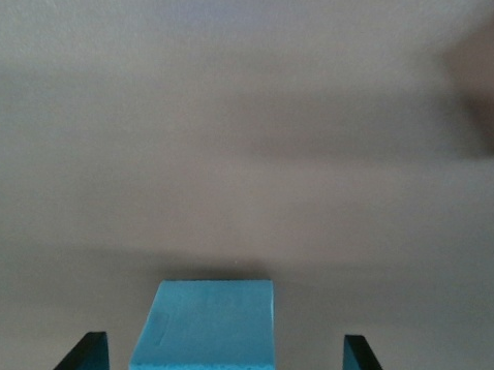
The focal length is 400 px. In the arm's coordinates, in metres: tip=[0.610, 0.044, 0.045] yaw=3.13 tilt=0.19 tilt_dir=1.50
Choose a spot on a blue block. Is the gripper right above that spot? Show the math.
Blue block: pixel (207, 362)
Where the gripper would land: (229, 343)
Gap right in the image ≈ -0.008 m
Gap up in the image ≈ 0.000 m
Image right, in the arm's axes = (cos(yaw), sin(yaw)) = (cos(3.13), sin(3.13)) = (-1.000, 0.012)
Image up, in the arm's axes = (-sin(yaw), cos(yaw)) = (-0.012, -1.000)
Move = gap right × image right + gap up × image up = -0.008 × (-1.000, 0.012) + 0.000 × (-0.012, -1.000) = (0.008, 0.000) m
New position = tip + move = (0.610, 0.044) + (0.008, 0.000) = (0.618, 0.044) m
Distance to move = √(0.008² + 0.000²) = 0.008 m
Lined up (within 0.02 m)? 0.008 < 0.02, so yes
